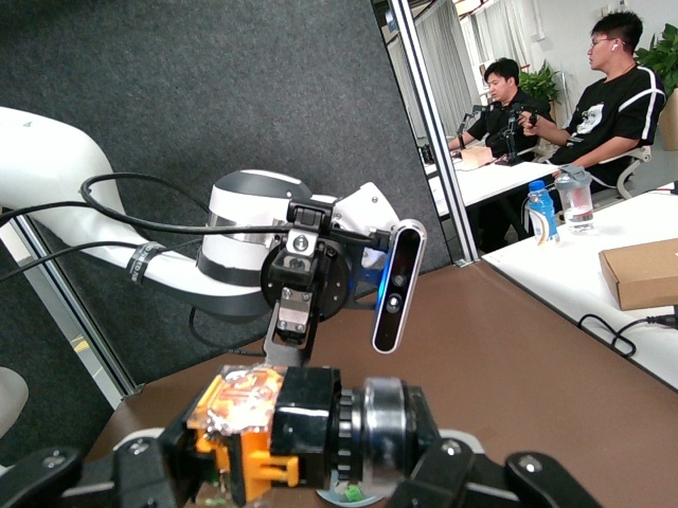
Query: What is the distance between the camera and the spot at pixel (331, 150) (millimetres)? Return JSON.
Result: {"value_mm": 1250}
Query: What is the distance between the camera and the spot at pixel (389, 414) (millimetres)? Return JSON.
Result: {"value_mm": 121}
Query: What is the distance between the camera and the spot at pixel (602, 396) (millimetres)? Return JSON.
Result: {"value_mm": 669}
Query: What is the distance between the camera and the spot at pixel (455, 439) (millimetres)? Return JSON.
Result: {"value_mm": 115}
Query: What is the distance between the camera and the spot at pixel (417, 298) (millimetres)? Return JSON.
Result: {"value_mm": 1212}
Query: What is the distance between the camera and the spot at pixel (646, 115) (millimetres)? Return JSON.
Result: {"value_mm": 2103}
Query: Please give distance of the spot at pixel (331, 150) from the spot at pixel (602, 396). I need it in millimetres. Return JSON.
Result: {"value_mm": 925}
Query: the spot at pixel (475, 487) further than 49 mm from cam
Return JSON.
Result: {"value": true}
